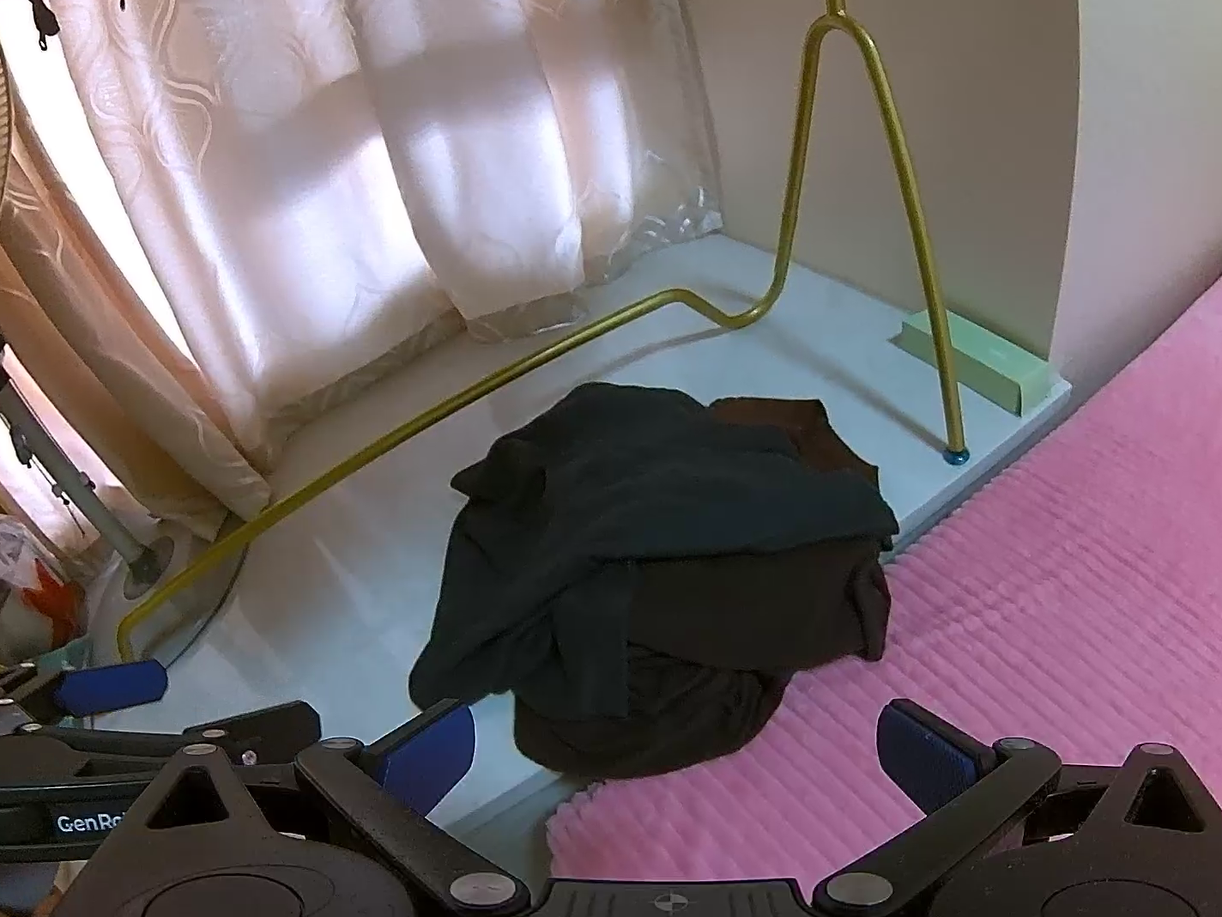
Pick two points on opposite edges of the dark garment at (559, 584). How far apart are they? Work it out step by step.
Actual size ≈ 48.4 cm
Opposite edges: (410, 687), (783, 432)
Size in the image = √((783 − 410)² + (687 − 432)²) = 452 px
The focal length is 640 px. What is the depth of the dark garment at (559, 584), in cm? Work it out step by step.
Distance from the camera = focal length × actual size ÷ size in the image = 640 × 48.4 ÷ 452 = 68.5 cm
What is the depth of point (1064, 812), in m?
0.072
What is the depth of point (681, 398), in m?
0.767
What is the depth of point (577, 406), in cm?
77.4
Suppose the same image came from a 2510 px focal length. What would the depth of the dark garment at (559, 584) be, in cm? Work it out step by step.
Distance from the camera = focal length × actual size ÷ size in the image = 2510 × 48.4 ÷ 452 = 268.8 cm
